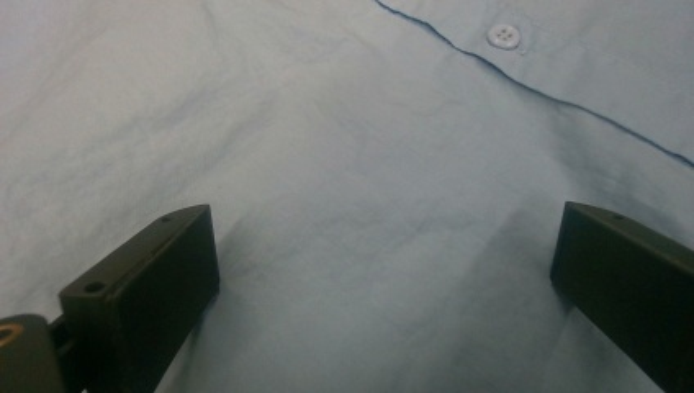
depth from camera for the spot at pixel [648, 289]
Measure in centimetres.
6.3 cm
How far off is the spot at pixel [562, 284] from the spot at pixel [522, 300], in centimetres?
1.5 cm
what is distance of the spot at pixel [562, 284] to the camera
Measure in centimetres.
8.3 cm
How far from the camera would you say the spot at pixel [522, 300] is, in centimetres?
9.6 cm
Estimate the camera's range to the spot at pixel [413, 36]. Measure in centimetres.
13.9 cm
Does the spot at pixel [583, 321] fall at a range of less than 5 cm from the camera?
Nope
